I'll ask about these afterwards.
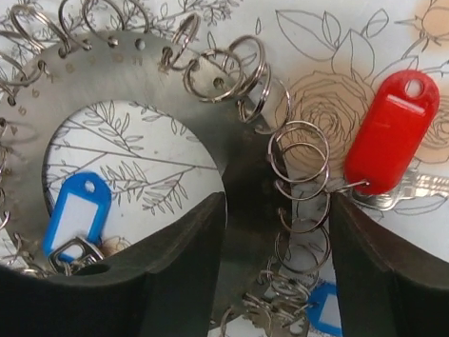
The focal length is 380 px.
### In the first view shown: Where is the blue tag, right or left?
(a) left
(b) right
a

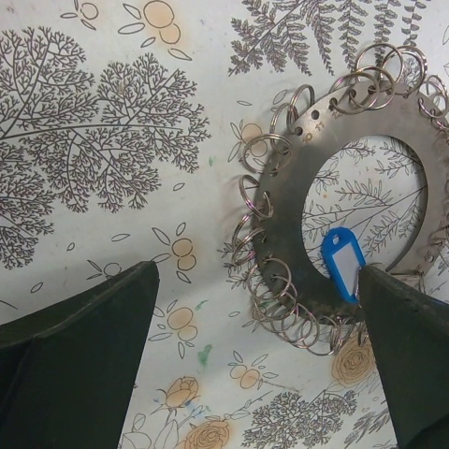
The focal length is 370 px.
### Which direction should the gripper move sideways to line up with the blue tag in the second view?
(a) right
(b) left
a

